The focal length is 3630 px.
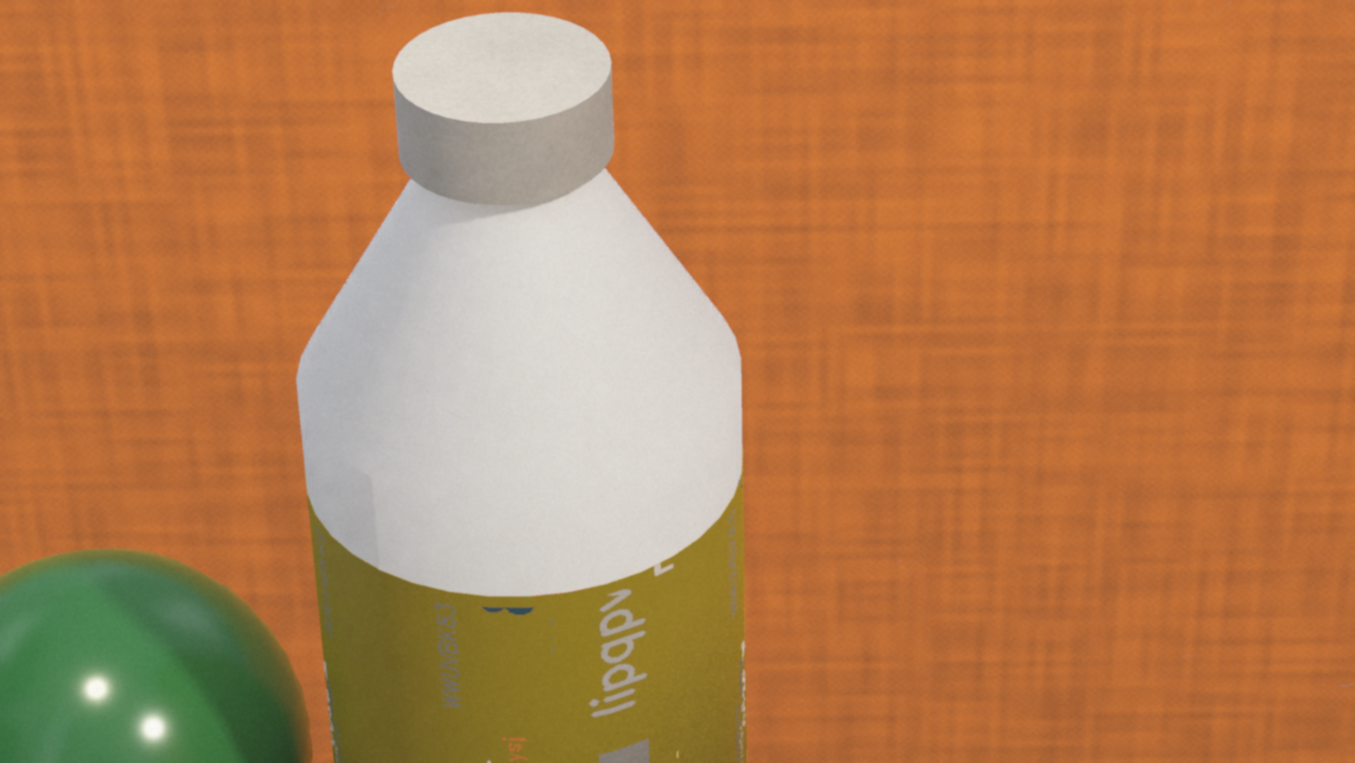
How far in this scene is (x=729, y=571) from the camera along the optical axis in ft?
1.75

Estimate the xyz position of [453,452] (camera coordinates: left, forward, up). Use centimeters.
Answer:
(3.1, 50.1, -1.0)

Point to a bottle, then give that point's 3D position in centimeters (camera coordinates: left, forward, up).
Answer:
(524, 439), at (2.1, 50.0, -0.8)

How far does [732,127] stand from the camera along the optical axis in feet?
2.86

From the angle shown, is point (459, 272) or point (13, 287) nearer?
point (459, 272)

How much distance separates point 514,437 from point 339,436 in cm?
2.7

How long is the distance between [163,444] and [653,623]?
42.7cm

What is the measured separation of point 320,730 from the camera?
0.98 m

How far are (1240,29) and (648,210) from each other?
149 millimetres

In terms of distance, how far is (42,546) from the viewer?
0.95 metres

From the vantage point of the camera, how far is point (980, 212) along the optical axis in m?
0.89

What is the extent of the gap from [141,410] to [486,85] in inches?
17.49

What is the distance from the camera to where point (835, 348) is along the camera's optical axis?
0.91 m

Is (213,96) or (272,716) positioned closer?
(272,716)

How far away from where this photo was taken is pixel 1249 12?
0.85m

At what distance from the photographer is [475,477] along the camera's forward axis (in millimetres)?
501

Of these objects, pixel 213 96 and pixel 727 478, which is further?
pixel 213 96

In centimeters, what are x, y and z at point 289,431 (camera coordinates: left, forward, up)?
(9.9, 92.5, -1.3)
